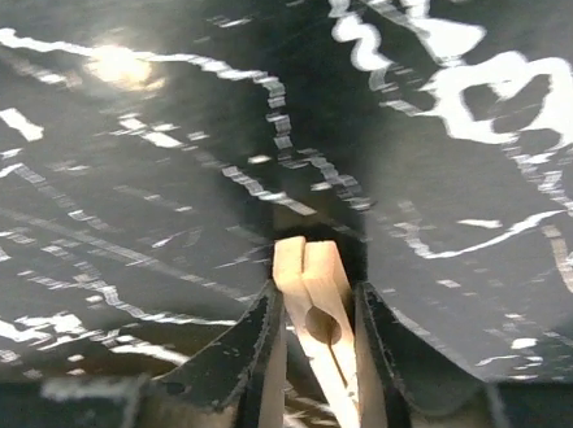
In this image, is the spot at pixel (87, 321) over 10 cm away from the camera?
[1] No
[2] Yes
2
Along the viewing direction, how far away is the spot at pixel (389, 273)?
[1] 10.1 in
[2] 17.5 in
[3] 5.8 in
3
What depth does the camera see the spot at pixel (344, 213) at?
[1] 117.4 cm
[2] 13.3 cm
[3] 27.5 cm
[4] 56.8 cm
2
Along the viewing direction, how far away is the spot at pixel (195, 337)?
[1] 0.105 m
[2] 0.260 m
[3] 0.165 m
3
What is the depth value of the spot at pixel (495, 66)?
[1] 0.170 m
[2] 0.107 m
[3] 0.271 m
2
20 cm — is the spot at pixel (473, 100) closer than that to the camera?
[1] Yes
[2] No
1
